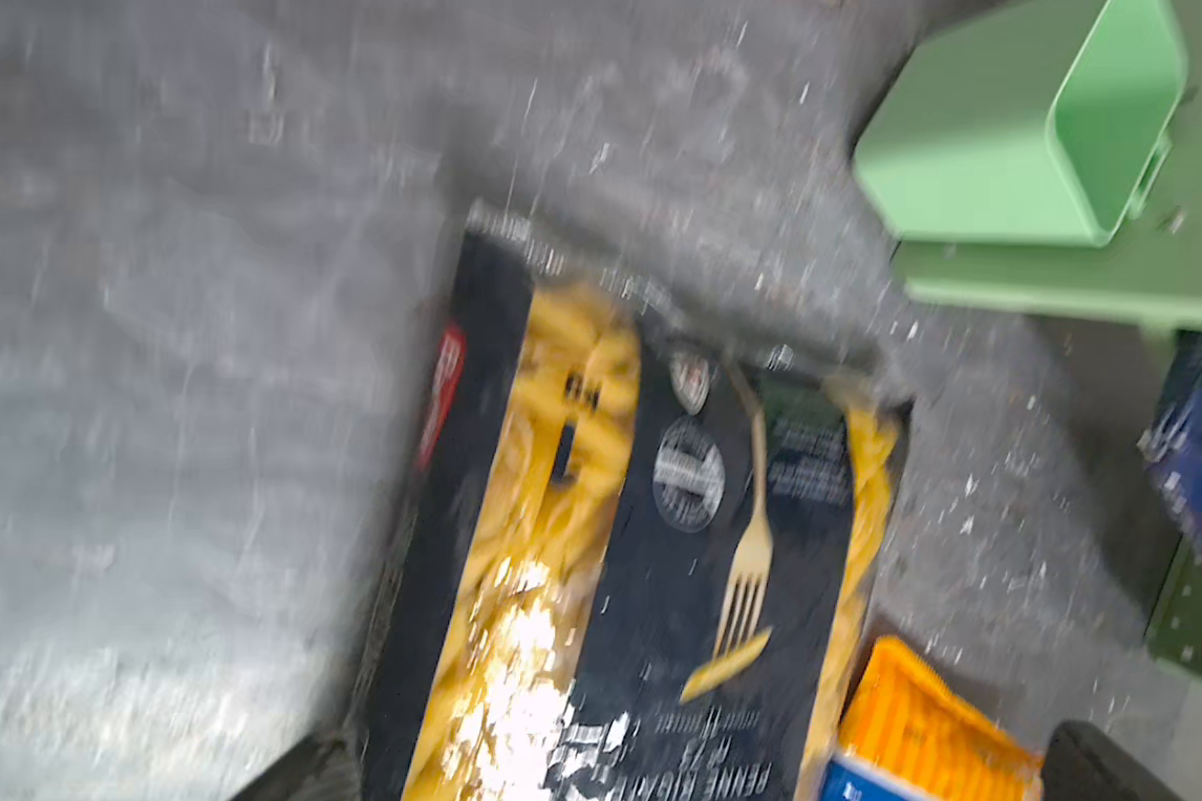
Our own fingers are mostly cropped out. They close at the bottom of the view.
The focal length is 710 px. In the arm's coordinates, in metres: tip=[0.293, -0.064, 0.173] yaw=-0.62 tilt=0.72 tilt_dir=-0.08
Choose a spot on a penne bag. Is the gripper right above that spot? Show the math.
Penne bag: pixel (617, 614)
Going straight down, the gripper lands at: (412, 515)
Gap right in the image ≈ 0.049 m
Gap up in the image ≈ -0.030 m
Image right, in the arm's axes = (cos(yaw), sin(yaw)) = (cos(-0.62), sin(-0.62)) = (0.814, -0.581)
Image up, in the arm's axes = (-sin(yaw), cos(yaw)) = (0.581, 0.814)
Move = gap right × image right + gap up × image up = 0.049 × (0.814, -0.581) + (-0.030) × (0.581, 0.814) = (0.022, -0.053) m
Target = tip + move = (0.293, -0.064) + (0.022, -0.053) = (0.315, -0.117) m
Length of the move = √(0.022² + (-0.053)²) = 0.057 m
Lined up (within 0.02 m)? 0.057 ≥ 0.02, so no
